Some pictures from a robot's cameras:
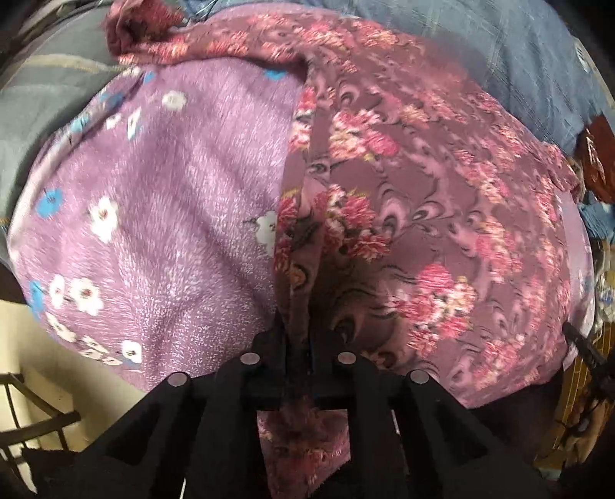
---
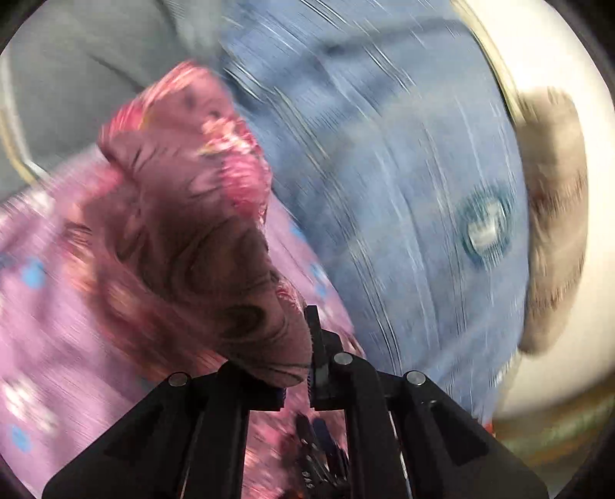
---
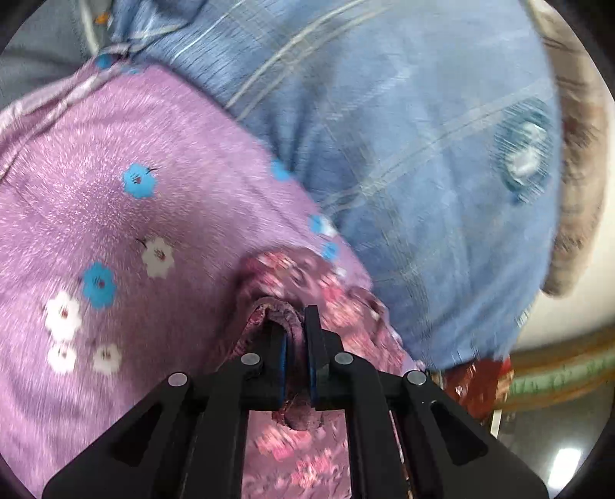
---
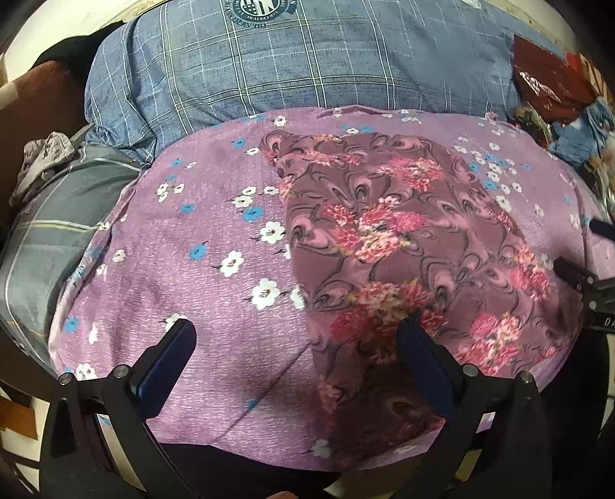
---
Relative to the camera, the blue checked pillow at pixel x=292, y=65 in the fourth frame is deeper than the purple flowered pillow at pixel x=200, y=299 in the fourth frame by 15.0 cm.
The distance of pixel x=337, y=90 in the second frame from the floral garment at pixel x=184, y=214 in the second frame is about 25.6 cm.
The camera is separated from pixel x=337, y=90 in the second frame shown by 22.2 cm.
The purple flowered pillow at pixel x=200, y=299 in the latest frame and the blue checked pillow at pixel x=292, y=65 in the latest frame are 43.9 cm apart.
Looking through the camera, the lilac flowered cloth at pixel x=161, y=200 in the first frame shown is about 10.2 cm away.
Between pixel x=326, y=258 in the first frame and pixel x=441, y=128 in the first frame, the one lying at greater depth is pixel x=441, y=128 in the first frame.
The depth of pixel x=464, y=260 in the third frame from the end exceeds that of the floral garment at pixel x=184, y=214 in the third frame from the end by 22.1 cm.
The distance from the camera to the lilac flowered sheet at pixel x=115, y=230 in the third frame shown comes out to 12.0 cm.
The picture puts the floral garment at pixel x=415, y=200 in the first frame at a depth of 14.4 cm.
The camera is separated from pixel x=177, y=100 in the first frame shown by 11.9 cm.
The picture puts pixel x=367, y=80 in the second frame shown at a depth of 20.7 cm.
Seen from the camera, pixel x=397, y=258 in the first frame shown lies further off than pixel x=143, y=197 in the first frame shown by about 3.2 cm.
